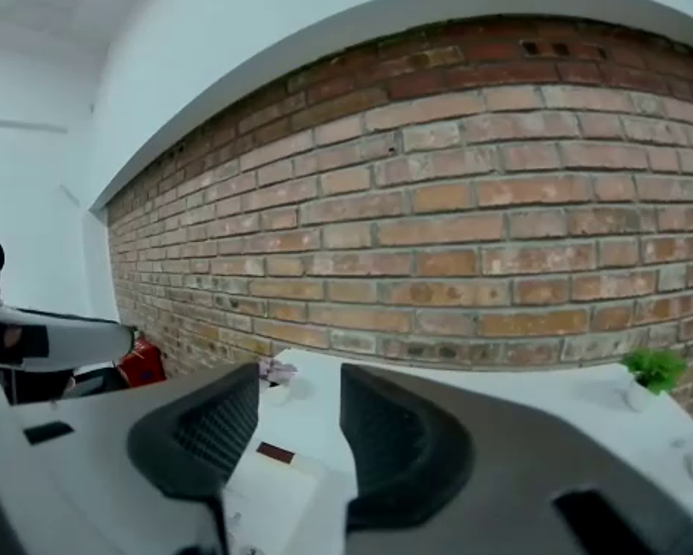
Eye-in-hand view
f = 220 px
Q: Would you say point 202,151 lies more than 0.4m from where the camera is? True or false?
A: True
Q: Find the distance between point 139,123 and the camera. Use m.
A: Approximately 0.473m.
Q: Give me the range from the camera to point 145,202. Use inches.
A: Roughly 29.5in from the viewpoint.
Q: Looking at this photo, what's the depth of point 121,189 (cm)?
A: 85.5cm from the camera.
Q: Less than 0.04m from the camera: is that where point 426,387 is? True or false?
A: False
